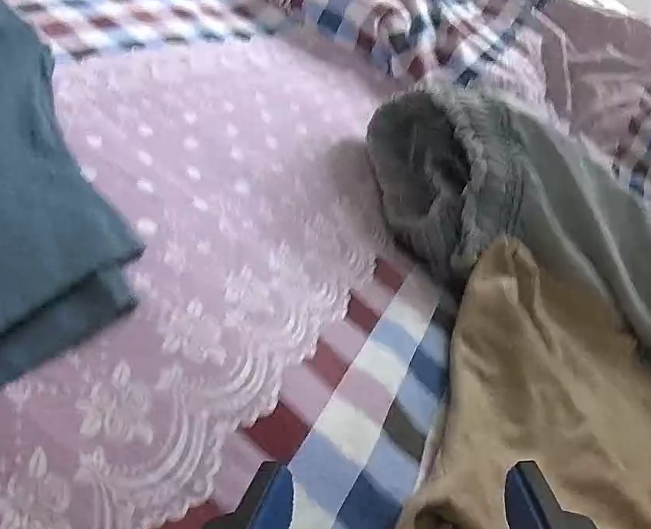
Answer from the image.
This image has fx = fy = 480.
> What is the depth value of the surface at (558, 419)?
Roughly 25.2 centimeters.
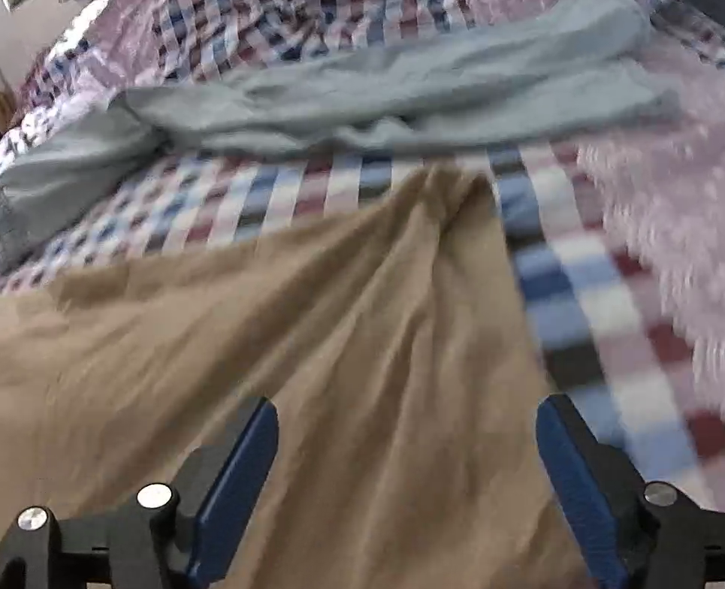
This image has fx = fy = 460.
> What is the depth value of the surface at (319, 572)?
Roughly 14.7 centimeters.
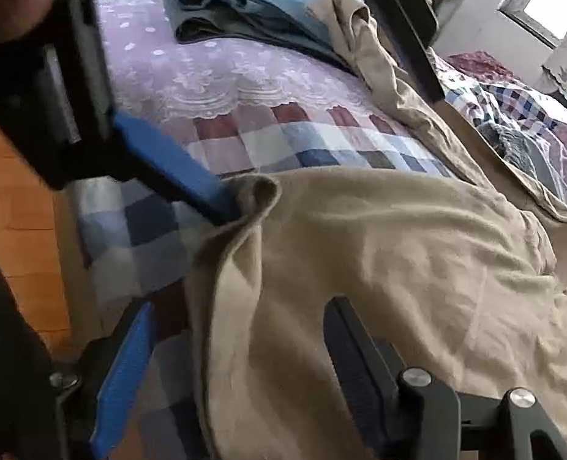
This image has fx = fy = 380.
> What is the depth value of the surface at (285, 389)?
Roughly 12.5 centimeters.
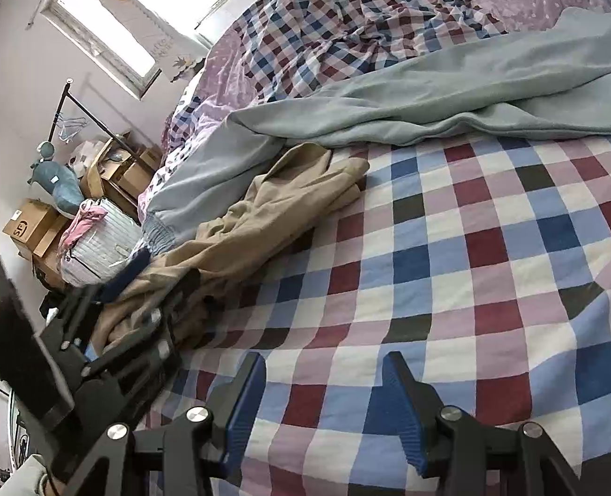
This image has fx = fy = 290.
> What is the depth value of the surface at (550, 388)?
Roughly 7.0 centimeters.
